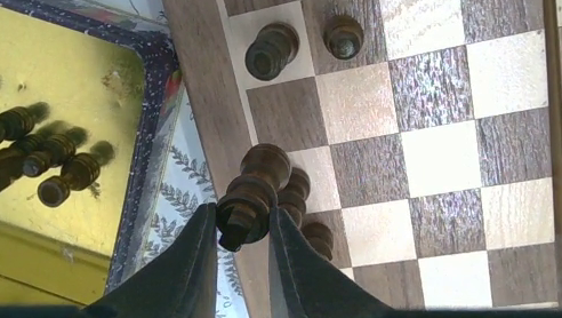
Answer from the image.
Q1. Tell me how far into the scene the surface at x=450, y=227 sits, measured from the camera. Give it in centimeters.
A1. approx. 22.0cm

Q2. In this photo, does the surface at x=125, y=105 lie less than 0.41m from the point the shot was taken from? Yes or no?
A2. yes

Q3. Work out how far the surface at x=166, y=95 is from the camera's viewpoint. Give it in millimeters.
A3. approx. 201mm

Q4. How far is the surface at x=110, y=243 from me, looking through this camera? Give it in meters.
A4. approx. 0.266m

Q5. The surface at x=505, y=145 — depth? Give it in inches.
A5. approx. 8.1in

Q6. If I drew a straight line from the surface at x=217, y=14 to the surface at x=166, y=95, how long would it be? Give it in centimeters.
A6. approx. 3.9cm

